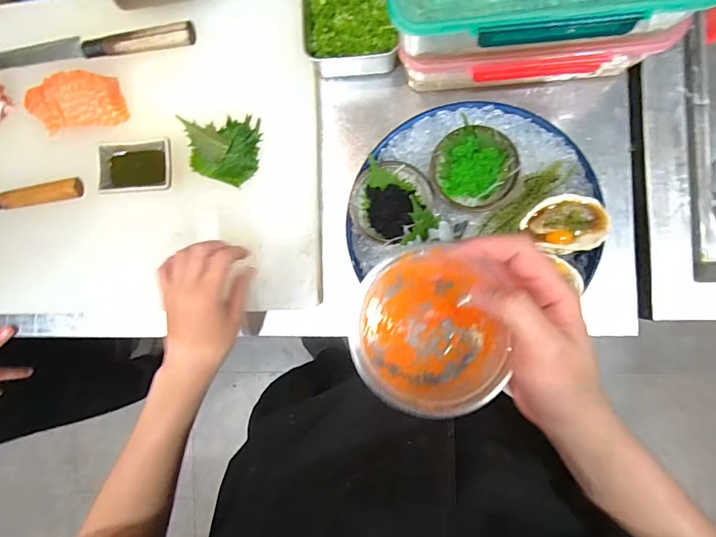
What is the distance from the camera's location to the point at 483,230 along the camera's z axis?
0.434 meters

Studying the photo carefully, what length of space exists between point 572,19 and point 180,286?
1.321ft

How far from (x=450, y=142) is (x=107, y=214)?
0.412 metres

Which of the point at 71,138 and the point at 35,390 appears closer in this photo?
the point at 71,138

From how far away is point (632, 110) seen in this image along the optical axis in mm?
503

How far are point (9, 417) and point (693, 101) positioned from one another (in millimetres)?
1115

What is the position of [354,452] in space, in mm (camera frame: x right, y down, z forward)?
(-4, 131, 321)

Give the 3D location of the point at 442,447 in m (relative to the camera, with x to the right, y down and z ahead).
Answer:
(0.055, 0.119, 0.305)

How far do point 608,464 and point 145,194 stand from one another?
0.488 m

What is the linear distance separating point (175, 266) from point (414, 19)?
1.026 feet

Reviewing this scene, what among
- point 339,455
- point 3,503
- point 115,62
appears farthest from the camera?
point 3,503

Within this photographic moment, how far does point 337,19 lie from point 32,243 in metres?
0.513

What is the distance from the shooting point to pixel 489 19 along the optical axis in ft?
1.182

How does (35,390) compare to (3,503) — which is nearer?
(35,390)

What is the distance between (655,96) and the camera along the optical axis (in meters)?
0.496

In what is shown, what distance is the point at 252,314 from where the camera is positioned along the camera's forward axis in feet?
1.743

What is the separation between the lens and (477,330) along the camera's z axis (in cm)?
33.3

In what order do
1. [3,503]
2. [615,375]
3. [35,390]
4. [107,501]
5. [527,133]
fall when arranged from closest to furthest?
[107,501] → [527,133] → [35,390] → [615,375] → [3,503]

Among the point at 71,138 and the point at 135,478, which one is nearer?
the point at 135,478

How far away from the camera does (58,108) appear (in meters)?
0.501

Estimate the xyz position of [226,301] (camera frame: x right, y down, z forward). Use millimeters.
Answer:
(-134, 33, 445)

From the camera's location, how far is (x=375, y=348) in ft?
1.073

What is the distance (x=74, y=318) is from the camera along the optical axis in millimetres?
553
